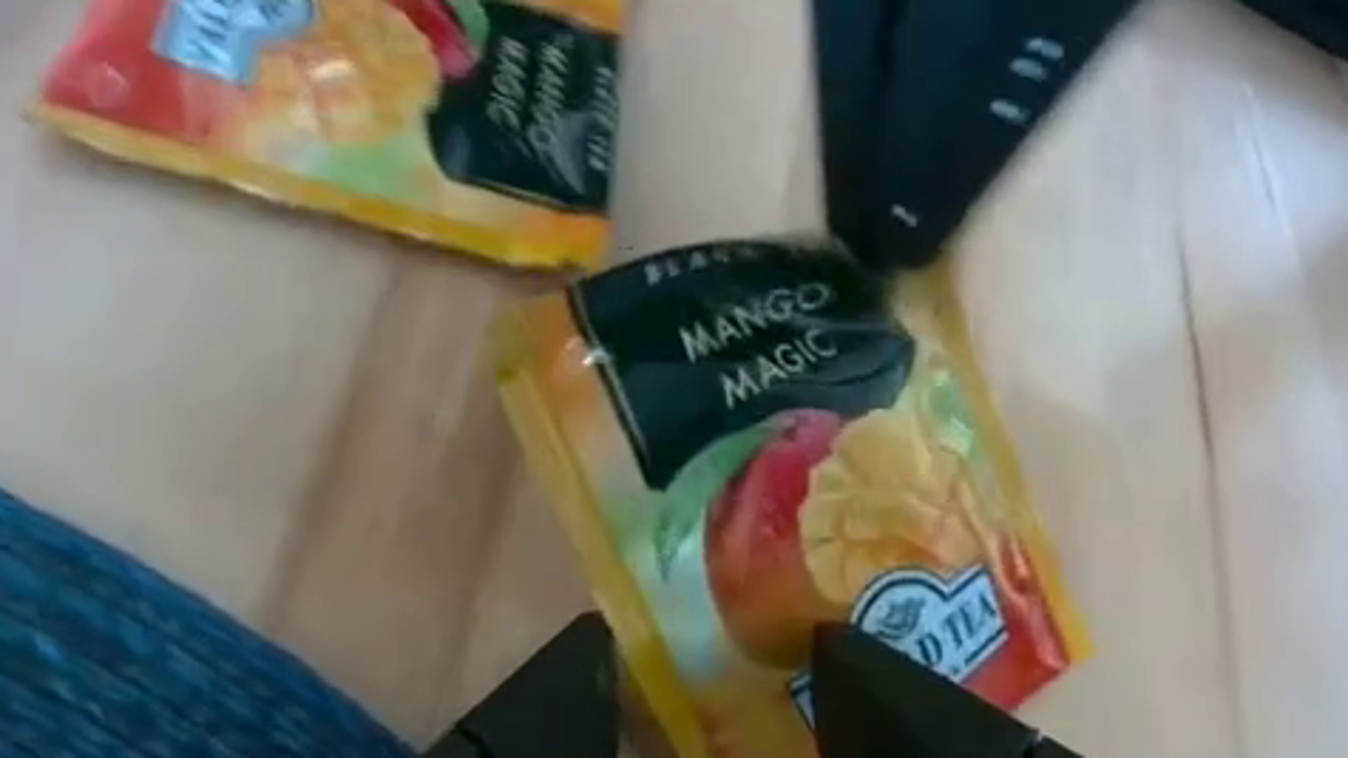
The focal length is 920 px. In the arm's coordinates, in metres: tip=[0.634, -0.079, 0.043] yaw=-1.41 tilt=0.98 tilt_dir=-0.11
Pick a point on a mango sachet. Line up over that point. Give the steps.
Mango sachet: at (790, 532)
Going straight down, the gripper lands at: (725, 657)
Error right in the picture ≈ 0.003 m
Error up in the picture ≈ 0.012 m
Picture right, in the arm's axes = (cos(yaw), sin(yaw)) = (cos(-1.41), sin(-1.41)) = (0.160, -0.987)
Picture up, in the arm's axes = (-sin(yaw), cos(yaw)) = (0.987, 0.160)
Move = error right × picture right + error up × picture up = 0.003 × (0.160, -0.987) + 0.012 × (0.987, 0.160) = (0.012, -0.001) m
Target = tip + move = (0.634, -0.079) + (0.012, -0.001) = (0.646, -0.080) m
Distance to move = √(0.012² + (-0.001)²) = 0.012 m
Lined up before the move (within 0.02 m)? 0.012 < 0.02, so yes
